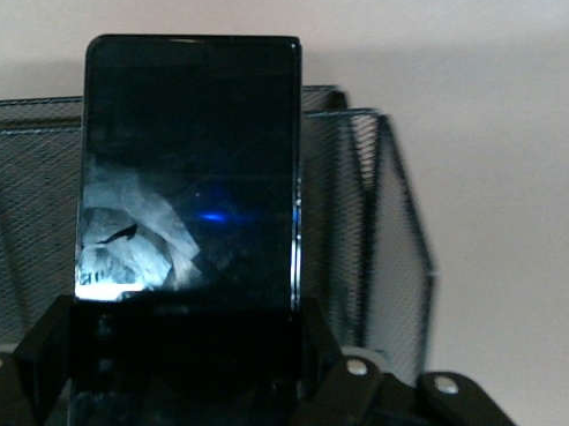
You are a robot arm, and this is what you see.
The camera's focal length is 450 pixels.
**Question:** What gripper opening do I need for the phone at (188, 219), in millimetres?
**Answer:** Approximately 69 millimetres.

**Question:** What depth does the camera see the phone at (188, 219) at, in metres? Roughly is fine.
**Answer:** Approximately 0.14 metres.

